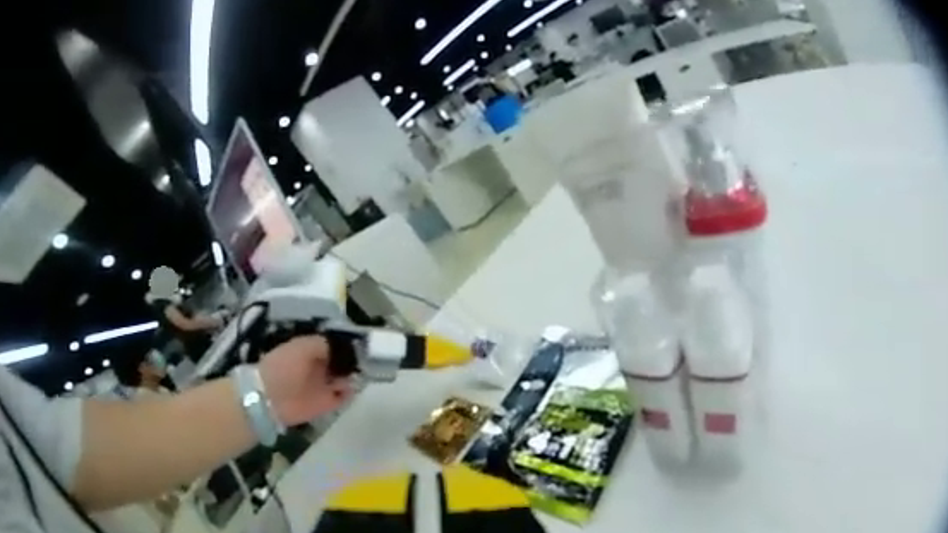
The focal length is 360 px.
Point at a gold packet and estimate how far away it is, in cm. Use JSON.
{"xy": [448, 431], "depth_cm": 30.8}
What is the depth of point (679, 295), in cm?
10.4
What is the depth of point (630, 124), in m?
0.11
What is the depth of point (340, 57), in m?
3.39
